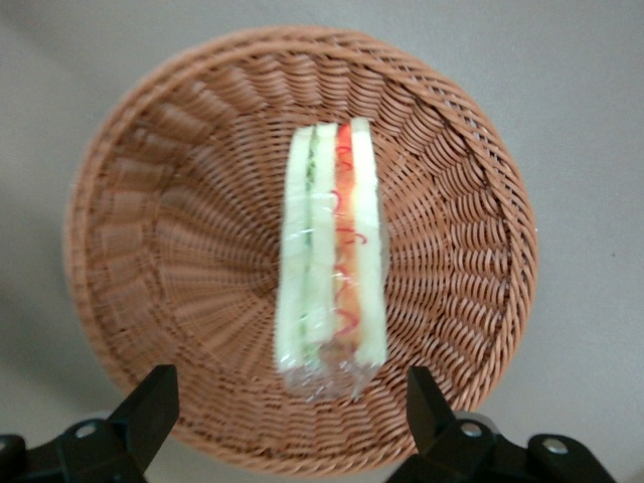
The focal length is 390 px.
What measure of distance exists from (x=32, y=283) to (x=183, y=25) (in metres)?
0.229

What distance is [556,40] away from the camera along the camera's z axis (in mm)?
253

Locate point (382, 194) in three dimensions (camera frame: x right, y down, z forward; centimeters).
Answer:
(4.0, -3.6, 26.9)

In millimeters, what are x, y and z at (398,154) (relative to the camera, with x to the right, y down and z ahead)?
(50, -62, 263)

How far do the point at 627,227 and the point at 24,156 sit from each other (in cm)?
44.2

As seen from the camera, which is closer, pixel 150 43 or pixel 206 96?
pixel 206 96

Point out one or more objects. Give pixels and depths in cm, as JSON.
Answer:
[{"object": "sandwich", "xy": [332, 264], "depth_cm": 18.1}]

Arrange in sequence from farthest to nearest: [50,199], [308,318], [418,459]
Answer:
[50,199] → [308,318] → [418,459]

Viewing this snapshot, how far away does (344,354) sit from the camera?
168 millimetres

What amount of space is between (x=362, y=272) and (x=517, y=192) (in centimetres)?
11.0

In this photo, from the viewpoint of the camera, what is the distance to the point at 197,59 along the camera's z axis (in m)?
0.216

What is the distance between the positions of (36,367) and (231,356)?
6.74 inches

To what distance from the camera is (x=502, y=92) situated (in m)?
0.262

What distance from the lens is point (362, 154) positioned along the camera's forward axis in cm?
22.4

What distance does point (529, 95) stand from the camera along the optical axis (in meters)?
0.261

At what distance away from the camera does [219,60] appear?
0.708 ft

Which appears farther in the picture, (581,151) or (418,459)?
(581,151)

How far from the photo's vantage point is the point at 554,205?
0.279 m
